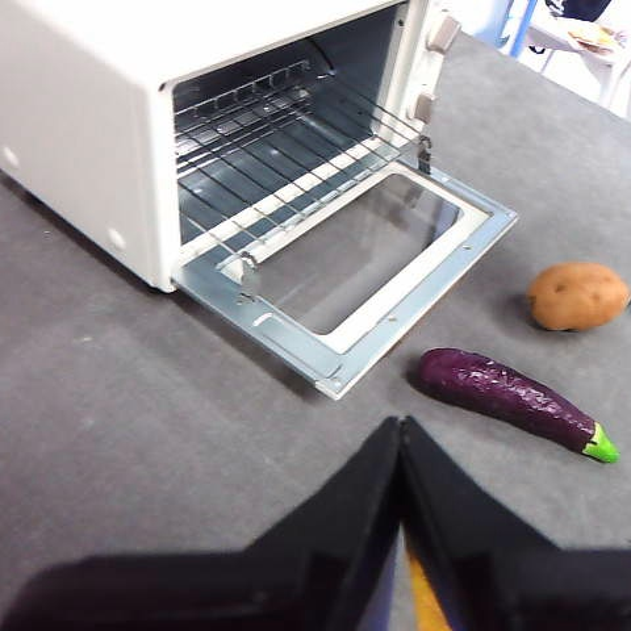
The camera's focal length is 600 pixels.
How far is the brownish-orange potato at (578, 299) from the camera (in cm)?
54.6
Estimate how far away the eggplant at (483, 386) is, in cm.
46.6
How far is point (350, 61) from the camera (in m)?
0.585
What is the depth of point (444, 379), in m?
0.462
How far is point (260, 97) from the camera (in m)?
0.627
